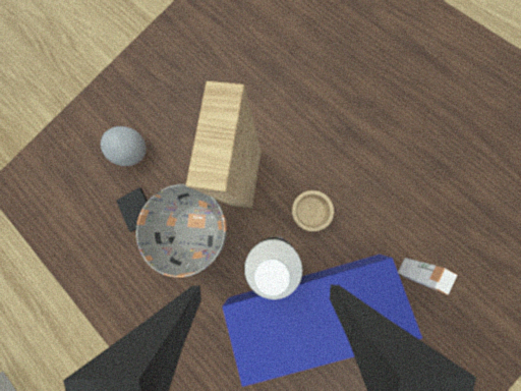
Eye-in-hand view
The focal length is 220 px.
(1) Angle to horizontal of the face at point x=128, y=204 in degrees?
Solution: 0 deg.
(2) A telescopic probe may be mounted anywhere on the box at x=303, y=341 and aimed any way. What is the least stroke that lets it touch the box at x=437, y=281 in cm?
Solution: 1.4 cm.
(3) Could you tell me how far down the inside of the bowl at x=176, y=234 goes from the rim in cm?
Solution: 5.4 cm.
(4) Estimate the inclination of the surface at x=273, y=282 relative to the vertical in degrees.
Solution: 90 deg.
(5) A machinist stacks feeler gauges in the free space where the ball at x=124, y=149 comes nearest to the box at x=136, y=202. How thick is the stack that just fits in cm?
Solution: 3.4 cm.
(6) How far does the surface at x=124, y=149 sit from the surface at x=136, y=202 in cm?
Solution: 8.0 cm.
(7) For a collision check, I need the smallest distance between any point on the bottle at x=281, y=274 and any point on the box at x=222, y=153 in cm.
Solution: 4.8 cm.
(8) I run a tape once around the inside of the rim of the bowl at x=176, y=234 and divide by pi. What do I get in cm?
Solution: 11.1 cm.
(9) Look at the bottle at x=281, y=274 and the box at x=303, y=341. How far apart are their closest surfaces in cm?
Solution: 0.4 cm.
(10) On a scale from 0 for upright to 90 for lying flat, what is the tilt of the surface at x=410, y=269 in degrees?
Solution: 0 deg.
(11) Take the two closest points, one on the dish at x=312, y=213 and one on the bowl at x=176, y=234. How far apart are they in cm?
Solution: 8.9 cm.
